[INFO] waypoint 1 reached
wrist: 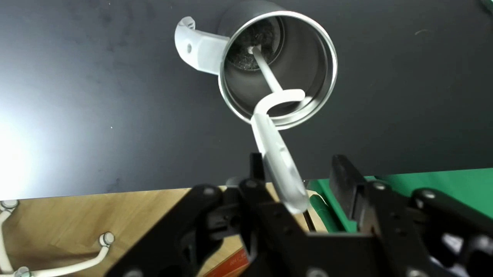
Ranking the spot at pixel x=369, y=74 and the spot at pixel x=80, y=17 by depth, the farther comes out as the spot at pixel x=369, y=74.
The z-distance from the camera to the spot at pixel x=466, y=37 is 43.1 cm.
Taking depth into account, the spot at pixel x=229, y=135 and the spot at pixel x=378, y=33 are 27.6 cm apart.
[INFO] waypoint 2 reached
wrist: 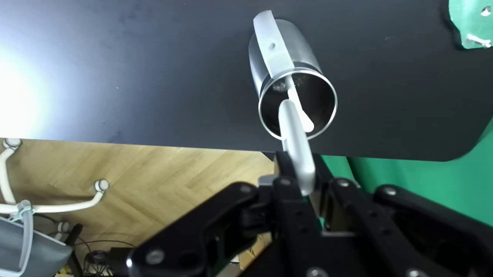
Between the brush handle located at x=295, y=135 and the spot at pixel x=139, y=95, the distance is 45.1 cm.
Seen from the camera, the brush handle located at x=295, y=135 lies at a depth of 16.3 cm.
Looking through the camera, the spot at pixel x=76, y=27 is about 47.0 cm away.
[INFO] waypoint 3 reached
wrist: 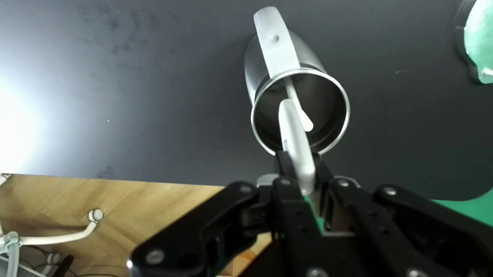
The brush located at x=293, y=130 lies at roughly 16.5 cm from the camera.
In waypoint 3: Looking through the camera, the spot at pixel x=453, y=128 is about 50.8 cm away.
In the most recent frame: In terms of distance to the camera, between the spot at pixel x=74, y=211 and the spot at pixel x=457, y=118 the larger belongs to the spot at pixel x=74, y=211.
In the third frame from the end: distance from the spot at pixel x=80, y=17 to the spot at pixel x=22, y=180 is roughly 30.3 cm
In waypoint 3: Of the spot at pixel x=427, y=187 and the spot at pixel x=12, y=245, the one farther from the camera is the spot at pixel x=12, y=245.
